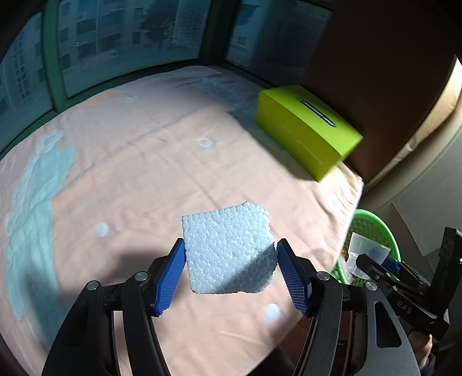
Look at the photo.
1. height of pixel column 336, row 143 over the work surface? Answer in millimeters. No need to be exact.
Its height is 87 mm.
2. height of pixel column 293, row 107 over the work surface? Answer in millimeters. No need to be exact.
Its height is 87 mm.
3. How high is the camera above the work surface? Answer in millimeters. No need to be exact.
The camera is at 220 mm.
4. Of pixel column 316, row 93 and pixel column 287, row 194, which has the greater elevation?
It's pixel column 316, row 93.
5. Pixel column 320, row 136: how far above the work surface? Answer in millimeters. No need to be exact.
Its height is 84 mm.
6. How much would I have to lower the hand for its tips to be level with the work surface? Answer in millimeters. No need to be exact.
I'd estimate 94 mm.
